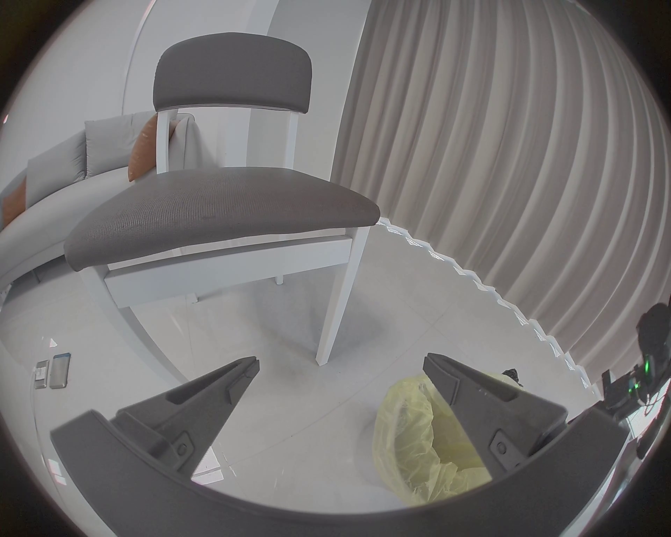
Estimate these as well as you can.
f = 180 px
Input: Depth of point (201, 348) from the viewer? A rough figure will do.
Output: approximately 42 centimetres
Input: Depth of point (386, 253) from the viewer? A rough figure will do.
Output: approximately 113 centimetres
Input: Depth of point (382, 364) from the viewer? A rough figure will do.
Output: approximately 51 centimetres
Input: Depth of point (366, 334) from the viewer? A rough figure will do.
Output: approximately 59 centimetres
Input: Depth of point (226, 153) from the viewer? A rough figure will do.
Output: approximately 74 centimetres
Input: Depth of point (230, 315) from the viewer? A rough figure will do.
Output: approximately 54 centimetres
